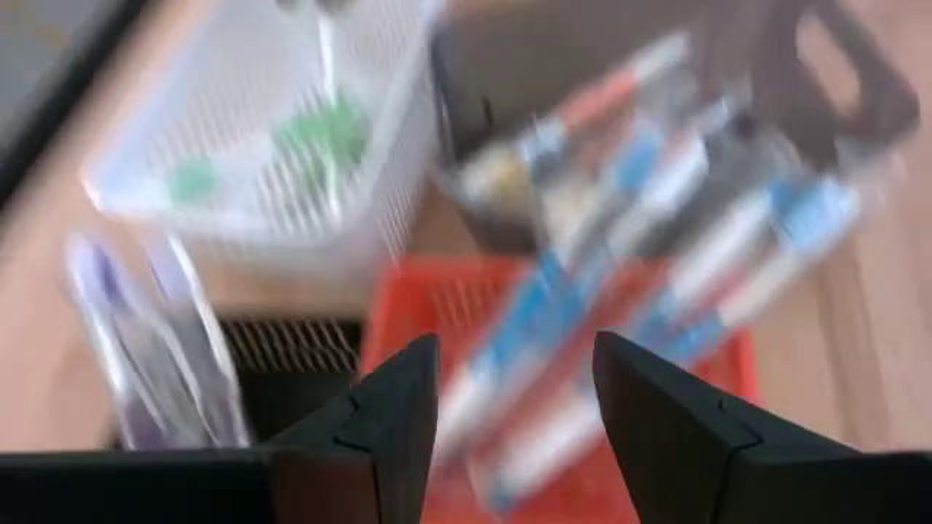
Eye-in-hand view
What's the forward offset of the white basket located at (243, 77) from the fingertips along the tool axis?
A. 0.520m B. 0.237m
B.
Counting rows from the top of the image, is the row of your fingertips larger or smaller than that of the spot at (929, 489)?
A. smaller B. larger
A.
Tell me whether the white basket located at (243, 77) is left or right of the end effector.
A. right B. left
B.
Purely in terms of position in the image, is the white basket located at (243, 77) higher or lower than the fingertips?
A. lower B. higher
B.
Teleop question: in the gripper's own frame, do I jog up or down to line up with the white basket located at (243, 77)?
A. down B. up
B.
